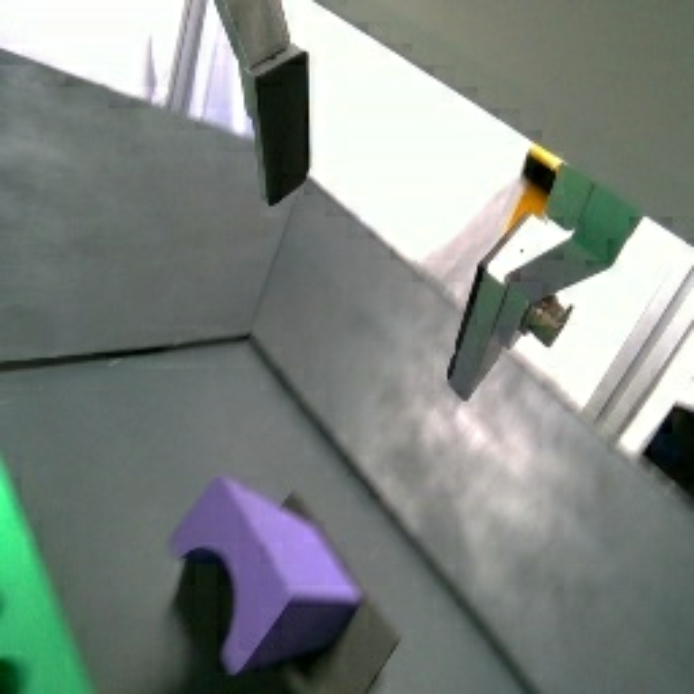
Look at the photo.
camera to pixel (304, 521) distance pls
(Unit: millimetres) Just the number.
325

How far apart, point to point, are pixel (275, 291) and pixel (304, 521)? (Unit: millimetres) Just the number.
300

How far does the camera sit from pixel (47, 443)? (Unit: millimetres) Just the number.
325

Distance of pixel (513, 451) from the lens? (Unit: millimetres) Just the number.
450

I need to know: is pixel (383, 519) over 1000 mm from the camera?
No.

